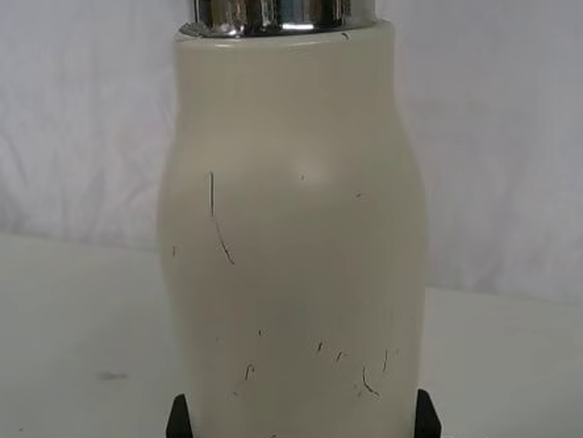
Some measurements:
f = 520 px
what's the real distance point (x=194, y=225) to point (x=175, y=371)
=> 9.4 inches
I want to know how far point (x=500, y=366) is from the thermos located at (x=294, y=259).
=> 10.4 inches
Find which of the thermos located at (x=294, y=259) and point (x=567, y=393) lies farther from the camera.
=> point (x=567, y=393)
At what distance from the camera does point (x=538, y=95) appear?
=> 15.6 inches
In the actual world, point (x=567, y=393) is how far from point (x=275, y=278)?
=> 10.5 inches
Point (x=275, y=278) vs point (x=4, y=370): is the first one nearer the camera? True or false?
=> true
Find the distance between point (x=500, y=366) and the camera.
=> 12.6 inches
